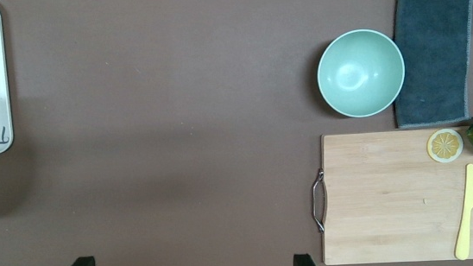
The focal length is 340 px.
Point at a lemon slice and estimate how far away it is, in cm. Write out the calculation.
Location: (444, 143)
Endpoints: (427, 145), (463, 145)
Size in the image = 463 − 427 = 36 px
Real size ≈ 5.9 cm
Depth = focal length × real size ÷ size in the image = 340 × 5.9 ÷ 36 = 55.7 cm
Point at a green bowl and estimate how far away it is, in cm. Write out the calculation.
Location: (360, 70)
Endpoints: (361, 29), (361, 117)
Size in the image = 117 − 29 = 88 px
Real size ≈ 13.5 cm
Depth = focal length × real size ÷ size in the image = 340 × 13.5 ÷ 88 = 52.2 cm
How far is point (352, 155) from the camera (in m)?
0.569
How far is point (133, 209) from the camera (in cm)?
60.4
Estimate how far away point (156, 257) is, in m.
0.615
